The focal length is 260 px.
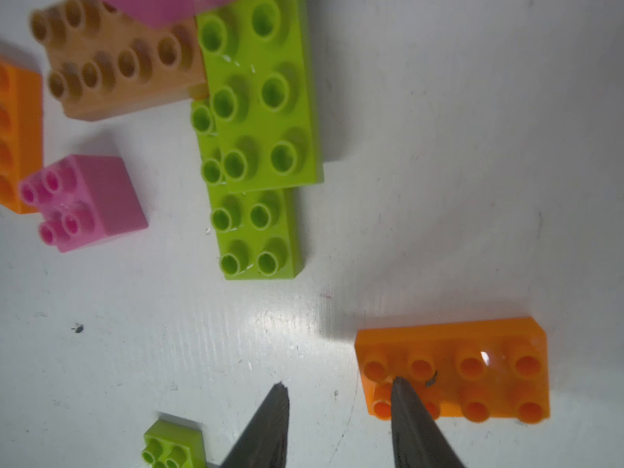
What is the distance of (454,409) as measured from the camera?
9.3 cm

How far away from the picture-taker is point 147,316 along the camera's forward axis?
0.135 meters

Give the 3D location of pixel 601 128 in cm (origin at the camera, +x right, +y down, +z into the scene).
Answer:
(8.3, -2.8, 7.7)

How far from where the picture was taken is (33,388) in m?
0.175

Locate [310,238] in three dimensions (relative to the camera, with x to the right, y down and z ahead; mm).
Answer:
(-1, 2, 104)

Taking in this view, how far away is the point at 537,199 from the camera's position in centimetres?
8.4

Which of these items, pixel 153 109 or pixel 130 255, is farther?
pixel 130 255

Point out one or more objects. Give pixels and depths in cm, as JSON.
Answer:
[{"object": "loose orange brick", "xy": [456, 369], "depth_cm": 9.0}, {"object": "brown brick", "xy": [119, 61], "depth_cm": 8.4}, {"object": "single pink square", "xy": [83, 202], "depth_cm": 10.3}]

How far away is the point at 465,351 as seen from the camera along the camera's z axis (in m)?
0.088

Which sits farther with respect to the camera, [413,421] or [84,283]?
[84,283]

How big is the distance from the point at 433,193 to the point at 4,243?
0.230 metres

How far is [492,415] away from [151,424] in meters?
0.178

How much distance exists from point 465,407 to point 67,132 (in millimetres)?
198

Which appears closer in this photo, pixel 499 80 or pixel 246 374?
pixel 499 80

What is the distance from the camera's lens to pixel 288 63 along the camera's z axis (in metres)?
0.073

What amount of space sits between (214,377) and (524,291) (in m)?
0.140

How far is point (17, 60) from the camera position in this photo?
119mm

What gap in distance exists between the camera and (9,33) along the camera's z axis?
117mm
